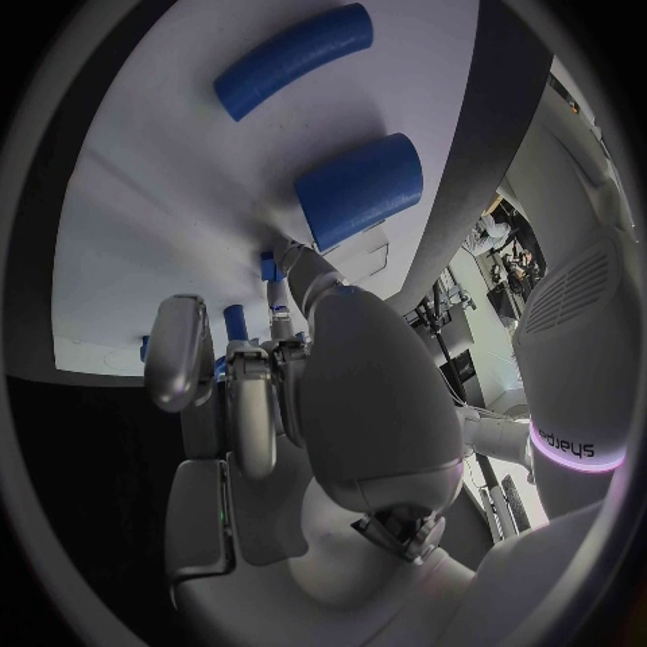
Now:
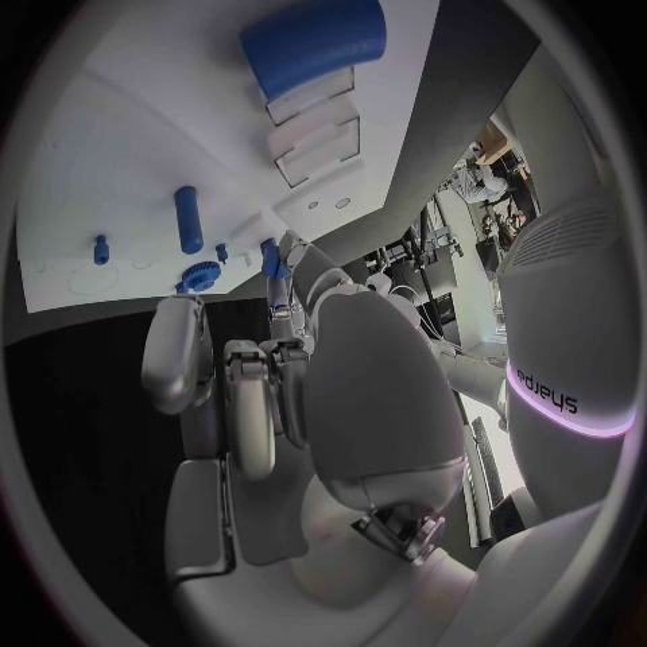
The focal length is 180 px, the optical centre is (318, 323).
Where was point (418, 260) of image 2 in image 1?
[434, 326]
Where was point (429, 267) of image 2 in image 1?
[444, 328]
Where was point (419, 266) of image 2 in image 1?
[435, 331]
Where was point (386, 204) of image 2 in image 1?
[403, 287]
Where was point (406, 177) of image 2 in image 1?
[421, 263]
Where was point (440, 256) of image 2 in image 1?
[453, 315]
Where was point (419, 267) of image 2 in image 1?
[435, 333]
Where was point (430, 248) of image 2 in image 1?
[444, 309]
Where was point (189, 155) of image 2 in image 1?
[241, 282]
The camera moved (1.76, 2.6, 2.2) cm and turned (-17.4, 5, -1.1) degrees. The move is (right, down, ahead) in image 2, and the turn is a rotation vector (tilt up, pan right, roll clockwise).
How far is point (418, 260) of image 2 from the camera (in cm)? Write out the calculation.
In image 1: (434, 326)
Lens distortion: too large to triangulate
Estimated depth ≈ 77.4 cm
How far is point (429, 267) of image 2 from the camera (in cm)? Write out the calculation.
In image 1: (444, 328)
Lens distortion: too large to triangulate
Estimated depth ≈ 138.9 cm
